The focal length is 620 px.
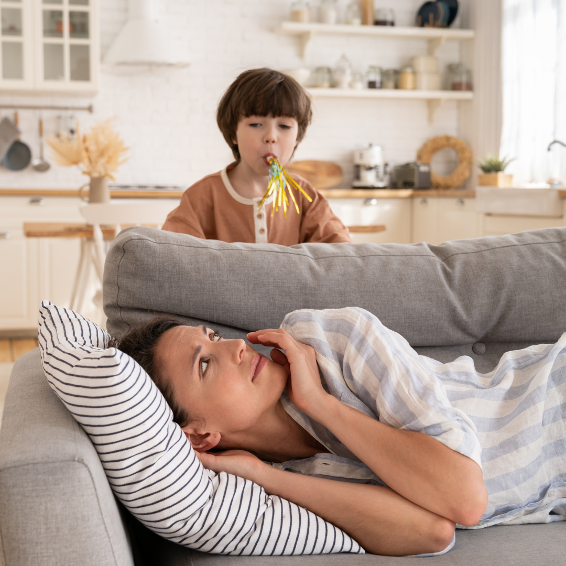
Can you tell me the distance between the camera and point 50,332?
3.35 feet

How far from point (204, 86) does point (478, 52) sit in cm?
232

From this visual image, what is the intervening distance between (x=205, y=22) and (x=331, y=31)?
3.42 feet

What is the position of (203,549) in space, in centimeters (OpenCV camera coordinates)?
(-12, 40, 92)

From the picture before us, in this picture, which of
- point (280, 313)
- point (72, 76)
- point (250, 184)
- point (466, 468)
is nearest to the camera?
point (466, 468)

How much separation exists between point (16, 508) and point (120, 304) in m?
0.58

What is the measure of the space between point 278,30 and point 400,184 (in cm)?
163

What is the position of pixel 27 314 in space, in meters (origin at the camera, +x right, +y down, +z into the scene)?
(-1.82, 0.23, 4.43)

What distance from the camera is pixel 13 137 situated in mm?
4836

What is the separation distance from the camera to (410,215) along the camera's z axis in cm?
509

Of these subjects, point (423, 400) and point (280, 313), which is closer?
point (423, 400)

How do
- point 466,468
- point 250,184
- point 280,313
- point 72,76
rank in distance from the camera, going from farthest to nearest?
point 72,76, point 250,184, point 280,313, point 466,468

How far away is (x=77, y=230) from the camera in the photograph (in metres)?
2.86

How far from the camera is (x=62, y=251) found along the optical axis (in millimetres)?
4395

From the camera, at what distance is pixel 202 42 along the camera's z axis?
514cm

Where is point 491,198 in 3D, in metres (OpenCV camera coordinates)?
(1.36, -0.55, 4.05)

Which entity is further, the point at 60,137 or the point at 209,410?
the point at 60,137

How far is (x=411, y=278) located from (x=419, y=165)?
396cm

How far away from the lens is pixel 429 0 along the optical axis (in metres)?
5.37

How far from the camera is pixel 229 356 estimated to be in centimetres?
105

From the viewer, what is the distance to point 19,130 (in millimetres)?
4883

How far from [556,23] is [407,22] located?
1.50 m
